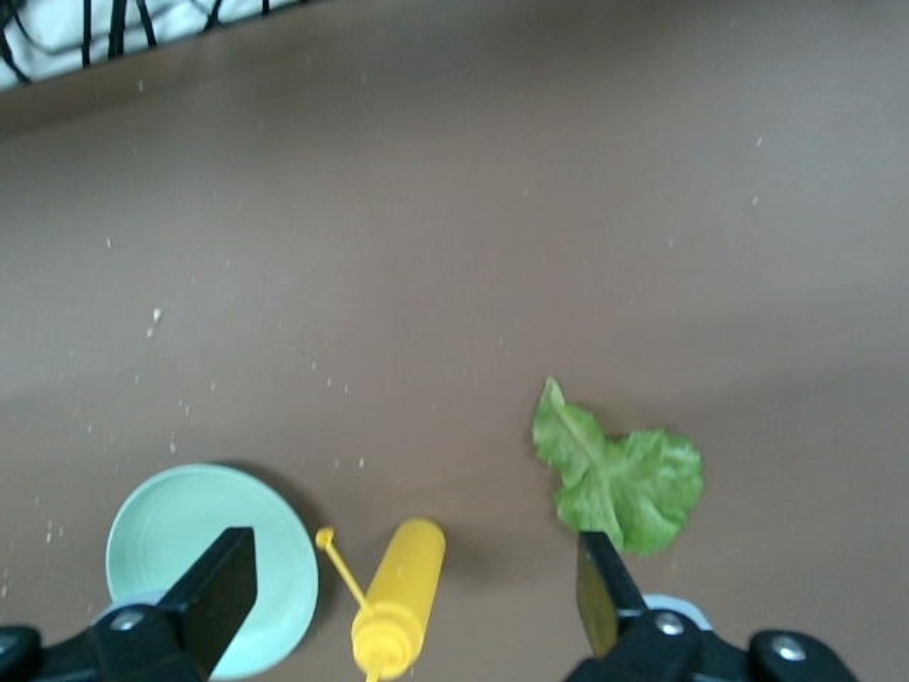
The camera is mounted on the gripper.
(1) In this photo, which way should my eyes move to go from the yellow squeeze bottle at <392, 617> to the green lettuce leaf, left or right?
Solution: right
(2) Suppose the yellow squeeze bottle at <392, 617> gets towed away from the green lettuce leaf. Which side of the yellow squeeze bottle at <392, 617> is at the front, left or right?
Solution: left
(3) If you crop this photo a little at a time from the top edge, which of the green lettuce leaf or the yellow squeeze bottle at <392, 617> gets cut off first?
Solution: the green lettuce leaf
(4) If the picture loses rows of pixels from its top, does the yellow squeeze bottle at <392, 617> outlast the green lettuce leaf?
Solution: yes
